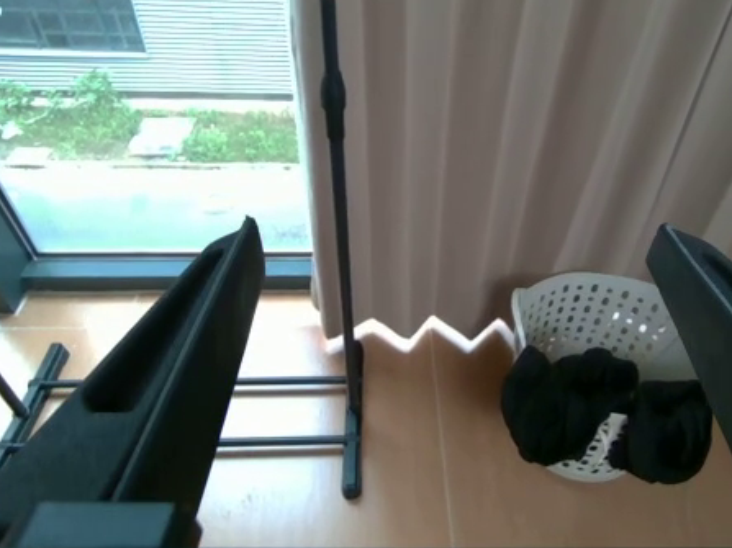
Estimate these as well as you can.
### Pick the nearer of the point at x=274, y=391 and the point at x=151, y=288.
the point at x=274, y=391

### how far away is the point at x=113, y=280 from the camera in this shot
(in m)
approximately 1.52 m

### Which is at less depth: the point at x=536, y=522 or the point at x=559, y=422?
the point at x=559, y=422

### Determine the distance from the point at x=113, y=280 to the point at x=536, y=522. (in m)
approximately 1.24 m

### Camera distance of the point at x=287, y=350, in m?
approximately 1.32 m

